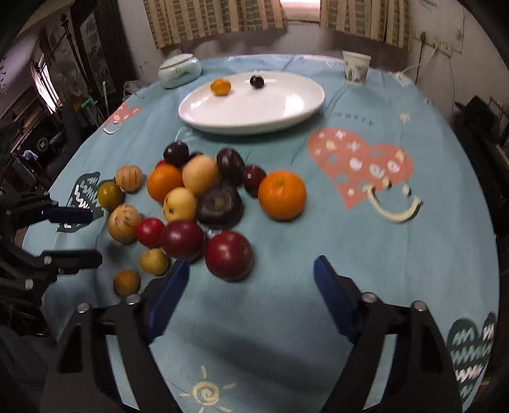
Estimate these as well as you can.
- versus the white oval plate near (289, 98), is the dark red apple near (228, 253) farther or closer in camera depth?
- Closer
- To move the paper cup near (356, 62) onto the spot where the white oval plate near (289, 98) is, which way and how far in camera left/right, up/down and forward/back?
- 6.6 inches to the left / 5.0 inches down / 0.6 inches forward
- Must the small dark fruit near (177, 151) go left or right to be in the horizontal centre of the picture?
- Right
- Benchmarked against the small dark fruit near (177, 151), is the paper cup farther or closer from the viewer's standpoint?
- Farther
- Is the measured width of the dark red apple below 2 inches? True or false?
- True
- Is the dark red apple sitting left or right of the paper cup in the photo?
- Left
- For reaching the dark red apple, does the white oval plate near (289, 98) go up or down in the picture?
- Down
